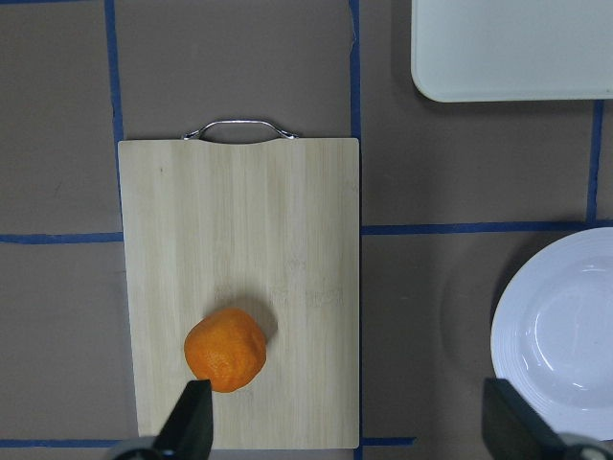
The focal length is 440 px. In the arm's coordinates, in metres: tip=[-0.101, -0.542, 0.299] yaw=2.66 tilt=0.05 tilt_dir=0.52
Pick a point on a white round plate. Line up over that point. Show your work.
White round plate: at (552, 328)
Where the gripper would land: (329, 246)
Gap right in the picture ≈ 0.232 m
Gap up in the picture ≈ -0.092 m
Picture right, in the arm's axes = (cos(yaw), sin(yaw)) = (cos(2.66), sin(2.66)) = (-0.886, 0.463)
Picture up, in the arm's axes = (-sin(yaw), cos(yaw)) = (-0.463, -0.886)
Move = gap right · picture right + gap up · picture up = 0.232 · (-0.886, 0.463) + (-0.092) · (-0.463, -0.886) = (-0.163, 0.189) m
New position = tip + move = (-0.101, -0.542) + (-0.163, 0.189) = (-0.264, -0.353) m
Length of the move = √((-0.163)² + 0.189²) = 0.250 m
Lined up before the move (within 0.02 m)? 0.250 ≥ 0.02, so no
